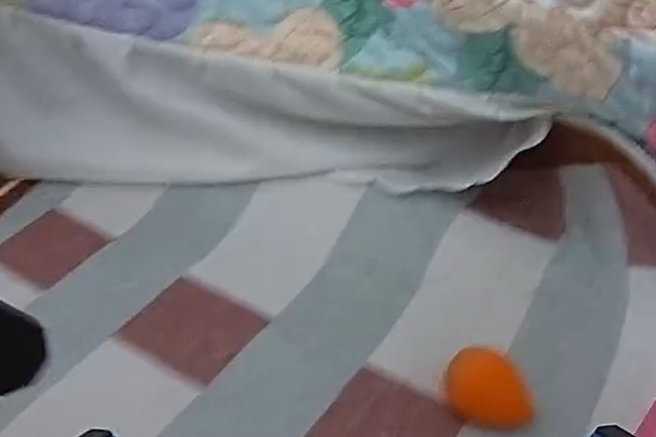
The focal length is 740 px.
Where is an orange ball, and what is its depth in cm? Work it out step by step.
Position in the image: (487, 391)
Endpoints: (444, 388), (526, 388)
Span in the image = 526 - 444 = 82 px
True span: about 4.4 cm
Distance from the camera = focal length * true span / span in the image = 740 * 4.4 / 82 = 39.7 cm
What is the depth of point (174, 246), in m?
0.49
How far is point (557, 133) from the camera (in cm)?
44.9
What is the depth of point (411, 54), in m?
0.44
